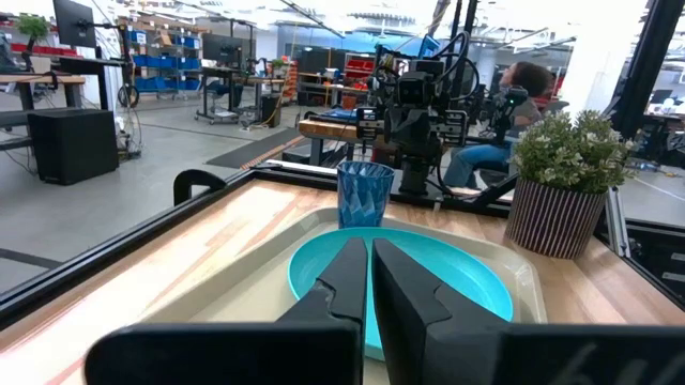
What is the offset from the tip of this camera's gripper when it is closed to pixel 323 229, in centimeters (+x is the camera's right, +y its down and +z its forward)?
(-4.4, 3.6, 45.4)

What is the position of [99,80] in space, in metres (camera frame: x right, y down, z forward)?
(-2.362, -1.102, 3.291)

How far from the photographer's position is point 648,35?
585 mm

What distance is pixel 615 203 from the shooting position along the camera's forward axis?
24.14 inches

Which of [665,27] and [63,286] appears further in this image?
[665,27]

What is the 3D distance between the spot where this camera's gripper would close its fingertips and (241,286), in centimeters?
32.5

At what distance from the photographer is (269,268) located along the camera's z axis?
43.8 centimetres

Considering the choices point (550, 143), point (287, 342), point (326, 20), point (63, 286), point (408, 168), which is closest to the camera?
point (287, 342)

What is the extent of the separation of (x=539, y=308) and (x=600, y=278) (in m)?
0.204

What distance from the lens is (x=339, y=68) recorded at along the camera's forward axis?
4.687m

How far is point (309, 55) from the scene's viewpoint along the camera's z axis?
4.718 meters

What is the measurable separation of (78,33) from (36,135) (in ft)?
3.859

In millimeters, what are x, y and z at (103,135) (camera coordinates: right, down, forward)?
(-1947, -484, 2765)

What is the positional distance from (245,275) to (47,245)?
2.020m

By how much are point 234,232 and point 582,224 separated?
54.4 centimetres

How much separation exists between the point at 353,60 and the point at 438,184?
13.254ft

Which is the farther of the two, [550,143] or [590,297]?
[550,143]

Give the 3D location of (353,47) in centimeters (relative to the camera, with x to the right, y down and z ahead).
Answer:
(11.8, -197.1, 460.7)

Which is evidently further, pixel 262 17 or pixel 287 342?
pixel 262 17

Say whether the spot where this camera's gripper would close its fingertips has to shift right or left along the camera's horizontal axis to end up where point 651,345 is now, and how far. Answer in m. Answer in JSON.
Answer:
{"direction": "right", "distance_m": 0.022}

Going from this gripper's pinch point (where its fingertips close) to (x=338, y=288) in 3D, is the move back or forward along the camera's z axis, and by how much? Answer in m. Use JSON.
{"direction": "back", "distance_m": 0.039}

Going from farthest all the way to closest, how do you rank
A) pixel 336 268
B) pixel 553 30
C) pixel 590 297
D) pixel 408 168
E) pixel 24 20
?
pixel 553 30 → pixel 24 20 → pixel 408 168 → pixel 590 297 → pixel 336 268

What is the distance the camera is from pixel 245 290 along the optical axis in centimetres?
39.0

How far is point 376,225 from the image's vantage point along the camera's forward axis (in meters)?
0.541

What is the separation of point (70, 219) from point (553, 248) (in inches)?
99.81

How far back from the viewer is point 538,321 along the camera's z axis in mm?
359

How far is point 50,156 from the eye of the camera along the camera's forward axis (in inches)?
98.58
